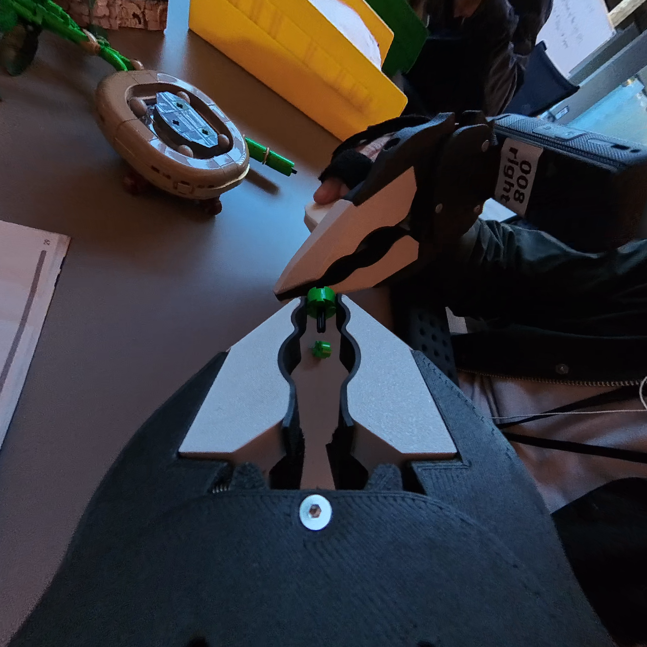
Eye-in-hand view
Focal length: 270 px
The distance separating the yellow bin seen at x=297, y=59 and the tan oval model seen at x=171, y=147 is roughly 26.3 cm.
The photo places the yellow bin seen at x=297, y=59 at a depth of 34.4 cm.
Seen from the camera, of pixel x=391, y=417 and pixel x=591, y=278 the further one is pixel x=591, y=278.
The distance between the lens and the tan oval model seen at x=171, y=147 is 19.9 cm.
